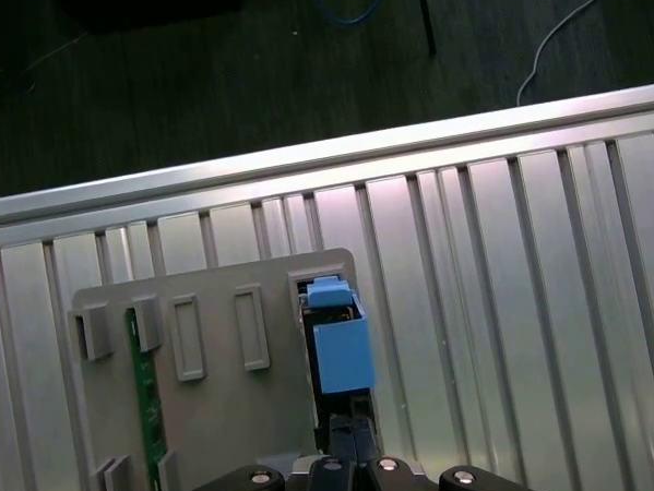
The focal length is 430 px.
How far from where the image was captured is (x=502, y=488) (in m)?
0.098

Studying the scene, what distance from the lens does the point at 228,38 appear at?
3.807 feet

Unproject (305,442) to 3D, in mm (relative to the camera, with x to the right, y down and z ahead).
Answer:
(-16, 142, 308)

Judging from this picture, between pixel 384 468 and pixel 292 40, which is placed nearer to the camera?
pixel 384 468

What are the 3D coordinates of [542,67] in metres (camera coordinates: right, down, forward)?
(0.598, -0.496, 1.198)

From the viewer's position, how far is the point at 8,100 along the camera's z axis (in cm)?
113.8

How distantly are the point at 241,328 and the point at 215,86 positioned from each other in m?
1.004

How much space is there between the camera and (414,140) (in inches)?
12.96

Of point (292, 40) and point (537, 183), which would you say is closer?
point (537, 183)

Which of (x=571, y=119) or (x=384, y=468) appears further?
(x=571, y=119)

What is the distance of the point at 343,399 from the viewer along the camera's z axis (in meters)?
0.166

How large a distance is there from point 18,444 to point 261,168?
270 mm

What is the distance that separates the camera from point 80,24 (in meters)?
1.100

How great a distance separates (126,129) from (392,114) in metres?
0.712

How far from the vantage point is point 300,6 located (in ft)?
3.853

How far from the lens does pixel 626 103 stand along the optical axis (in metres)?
0.335

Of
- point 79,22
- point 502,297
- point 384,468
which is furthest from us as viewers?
point 79,22

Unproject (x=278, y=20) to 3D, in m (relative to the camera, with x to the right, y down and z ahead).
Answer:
(-0.131, -0.612, 1.170)

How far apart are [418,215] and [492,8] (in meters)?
1.154

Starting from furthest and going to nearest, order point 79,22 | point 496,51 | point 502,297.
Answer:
point 496,51, point 79,22, point 502,297

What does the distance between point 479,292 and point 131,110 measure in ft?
3.631

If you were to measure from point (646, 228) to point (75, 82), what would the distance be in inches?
51.05

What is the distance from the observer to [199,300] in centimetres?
31.1
